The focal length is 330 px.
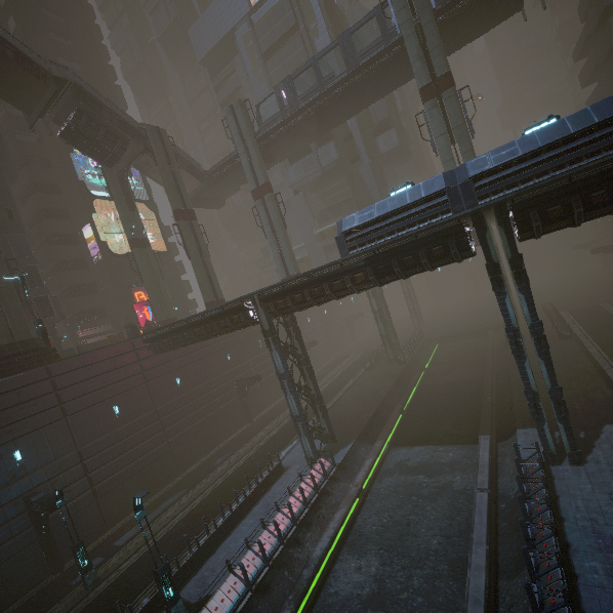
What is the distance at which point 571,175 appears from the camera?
12532mm

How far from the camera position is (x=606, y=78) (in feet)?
102

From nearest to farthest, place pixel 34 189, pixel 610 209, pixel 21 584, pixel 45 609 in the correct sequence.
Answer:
pixel 610 209 < pixel 45 609 < pixel 21 584 < pixel 34 189

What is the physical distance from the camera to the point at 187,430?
2873 cm

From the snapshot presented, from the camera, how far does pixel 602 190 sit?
1206 cm

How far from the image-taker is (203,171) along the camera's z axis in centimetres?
3672

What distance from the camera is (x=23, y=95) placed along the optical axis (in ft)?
86.0

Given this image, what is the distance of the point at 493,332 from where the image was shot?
1533 inches

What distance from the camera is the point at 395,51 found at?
2573 centimetres

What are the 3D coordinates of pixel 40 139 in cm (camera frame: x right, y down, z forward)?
(-3078, -1924, 3834)

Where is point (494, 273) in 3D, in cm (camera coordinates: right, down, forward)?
(826, -145, 1442)

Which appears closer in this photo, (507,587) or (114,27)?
(507,587)

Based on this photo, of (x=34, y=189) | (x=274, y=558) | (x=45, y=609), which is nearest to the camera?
(x=274, y=558)

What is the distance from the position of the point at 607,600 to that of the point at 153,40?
95482 mm

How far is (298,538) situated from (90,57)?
189ft

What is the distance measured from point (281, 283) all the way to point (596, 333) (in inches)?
1095

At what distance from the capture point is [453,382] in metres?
30.2

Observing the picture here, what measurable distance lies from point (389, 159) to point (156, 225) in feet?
104

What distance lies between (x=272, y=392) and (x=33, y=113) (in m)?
34.2

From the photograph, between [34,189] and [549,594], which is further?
[34,189]

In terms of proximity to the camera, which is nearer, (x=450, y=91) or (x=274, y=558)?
(x=274, y=558)

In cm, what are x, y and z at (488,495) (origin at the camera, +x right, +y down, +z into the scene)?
(828, 862, 1478)

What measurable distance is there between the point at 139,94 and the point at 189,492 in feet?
261
